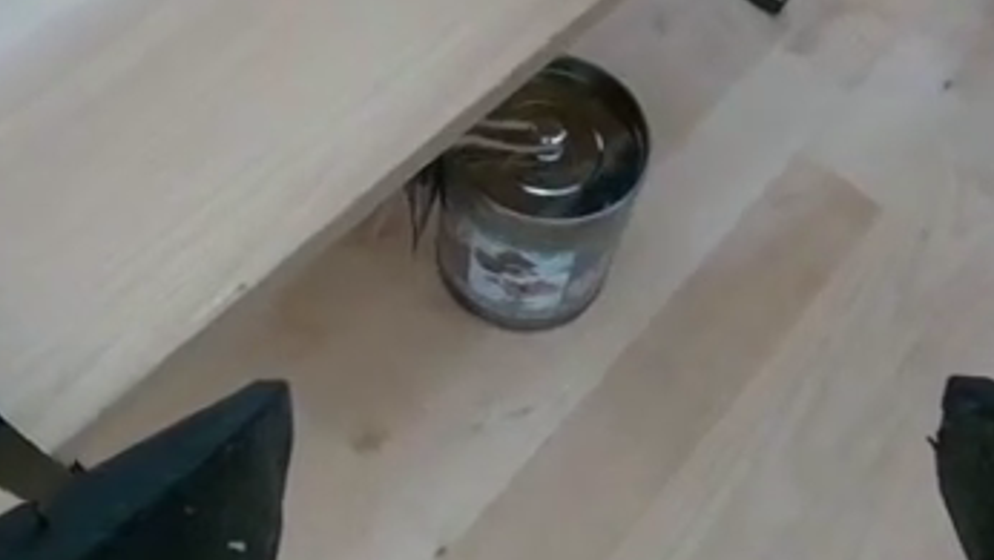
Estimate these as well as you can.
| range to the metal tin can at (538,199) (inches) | 13 |
